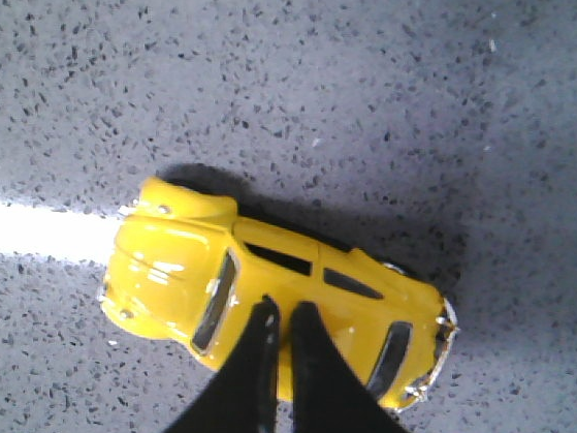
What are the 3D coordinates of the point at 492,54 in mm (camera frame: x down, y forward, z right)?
(-50, 158, 63)

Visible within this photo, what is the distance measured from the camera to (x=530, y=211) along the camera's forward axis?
166 millimetres

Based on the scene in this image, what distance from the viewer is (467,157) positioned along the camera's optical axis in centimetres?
16.3

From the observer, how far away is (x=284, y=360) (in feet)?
0.313

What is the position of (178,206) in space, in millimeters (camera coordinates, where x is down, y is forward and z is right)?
(-3, 145, -32)

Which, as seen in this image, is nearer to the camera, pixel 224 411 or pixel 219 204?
pixel 224 411

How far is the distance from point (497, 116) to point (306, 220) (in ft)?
0.226

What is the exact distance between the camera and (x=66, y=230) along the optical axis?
168 mm

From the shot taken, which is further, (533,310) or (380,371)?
(533,310)

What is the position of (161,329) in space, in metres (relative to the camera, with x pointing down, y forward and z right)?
(0.032, 0.146, -0.037)

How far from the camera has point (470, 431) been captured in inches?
7.03

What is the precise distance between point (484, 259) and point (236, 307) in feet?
0.283

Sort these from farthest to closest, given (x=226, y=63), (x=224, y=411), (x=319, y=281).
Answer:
(x=226, y=63) > (x=319, y=281) > (x=224, y=411)

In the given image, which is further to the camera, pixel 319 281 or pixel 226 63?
pixel 226 63

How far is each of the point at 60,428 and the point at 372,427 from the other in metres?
0.149

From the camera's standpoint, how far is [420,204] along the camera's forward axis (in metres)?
0.166

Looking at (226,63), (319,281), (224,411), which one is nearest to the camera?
(224,411)

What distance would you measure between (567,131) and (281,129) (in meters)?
0.090

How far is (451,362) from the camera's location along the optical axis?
6.86 inches

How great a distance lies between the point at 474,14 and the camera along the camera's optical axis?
15.6cm

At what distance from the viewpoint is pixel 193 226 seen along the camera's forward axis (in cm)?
14.1

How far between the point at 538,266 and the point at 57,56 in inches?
6.65

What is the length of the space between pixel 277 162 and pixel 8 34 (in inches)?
3.67
